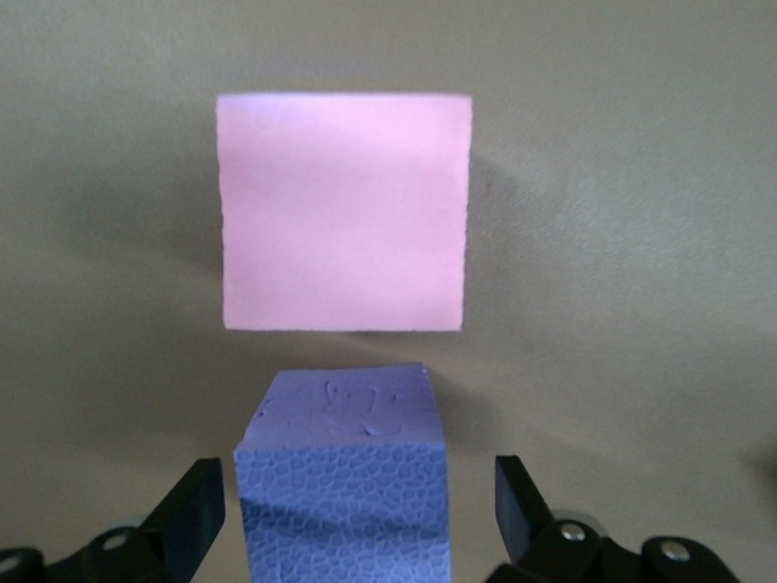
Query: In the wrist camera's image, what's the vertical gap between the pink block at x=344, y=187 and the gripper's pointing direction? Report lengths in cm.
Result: up by 9.1 centimetres
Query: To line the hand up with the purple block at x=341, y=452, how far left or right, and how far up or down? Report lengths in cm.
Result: left by 0.3 centimetres / up by 2.2 centimetres
